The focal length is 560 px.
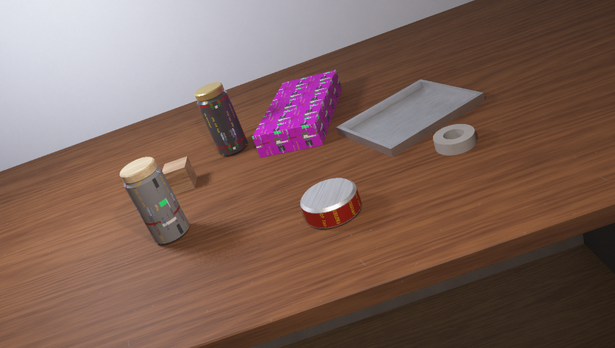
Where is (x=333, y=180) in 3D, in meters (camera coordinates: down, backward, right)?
(0.009, -0.838, 0.038)

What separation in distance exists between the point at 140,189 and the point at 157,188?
0.085ft

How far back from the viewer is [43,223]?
1137mm

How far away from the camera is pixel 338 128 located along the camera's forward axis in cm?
103.6

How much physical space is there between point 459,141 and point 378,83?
0.392 meters

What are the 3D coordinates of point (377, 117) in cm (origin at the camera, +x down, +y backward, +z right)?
(-10.5, -105.0, 13.0)

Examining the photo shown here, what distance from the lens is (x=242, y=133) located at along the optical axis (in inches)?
44.13

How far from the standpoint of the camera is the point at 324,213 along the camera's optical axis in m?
0.779

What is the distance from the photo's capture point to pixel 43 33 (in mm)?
1391

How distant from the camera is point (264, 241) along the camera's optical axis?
0.821 m

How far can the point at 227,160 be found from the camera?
111.1 cm

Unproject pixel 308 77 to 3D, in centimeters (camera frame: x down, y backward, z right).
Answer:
(-21.0, -123.2, 0.2)

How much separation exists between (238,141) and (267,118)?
7.4 centimetres

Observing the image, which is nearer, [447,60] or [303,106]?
[303,106]

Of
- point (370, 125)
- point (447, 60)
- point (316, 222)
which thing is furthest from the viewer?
point (447, 60)

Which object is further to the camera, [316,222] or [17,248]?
[17,248]

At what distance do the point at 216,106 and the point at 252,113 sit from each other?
0.755 feet

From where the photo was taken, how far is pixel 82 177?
4.242 feet

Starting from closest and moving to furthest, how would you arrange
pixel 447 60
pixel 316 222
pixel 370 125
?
pixel 316 222
pixel 370 125
pixel 447 60

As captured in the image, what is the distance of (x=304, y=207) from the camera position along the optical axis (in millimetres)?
801

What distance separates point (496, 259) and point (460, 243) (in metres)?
0.044

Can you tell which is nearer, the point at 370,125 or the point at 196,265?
the point at 196,265

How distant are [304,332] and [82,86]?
3.490 ft
